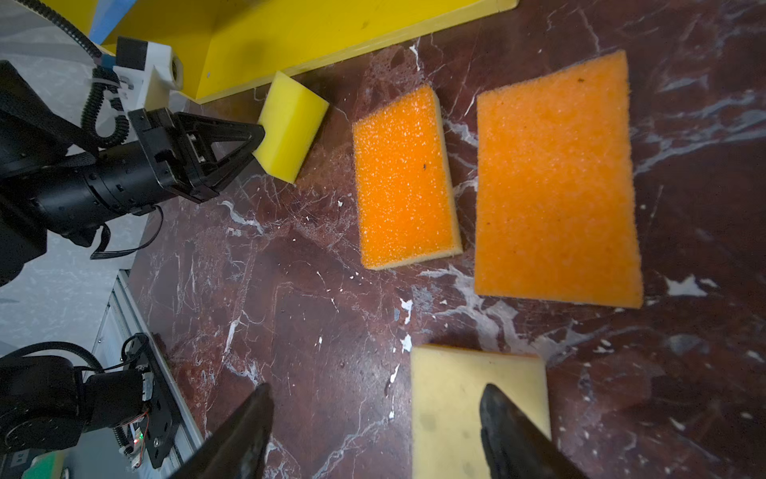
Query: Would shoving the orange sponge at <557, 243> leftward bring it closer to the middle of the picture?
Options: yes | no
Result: yes
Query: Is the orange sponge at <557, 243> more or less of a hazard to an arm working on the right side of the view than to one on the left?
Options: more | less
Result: more
